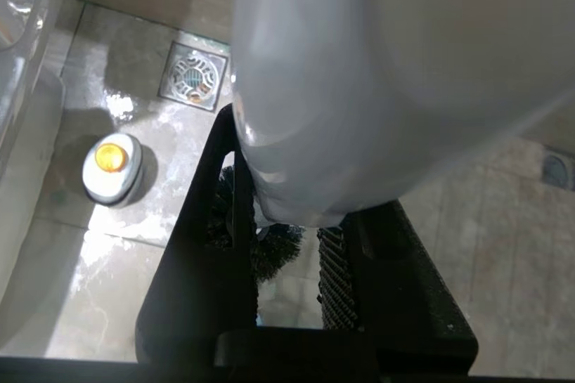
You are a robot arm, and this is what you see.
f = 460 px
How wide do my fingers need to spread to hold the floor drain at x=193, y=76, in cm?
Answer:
9.6 centimeters wide.
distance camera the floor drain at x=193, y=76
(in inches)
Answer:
Roughly 30.6 inches.
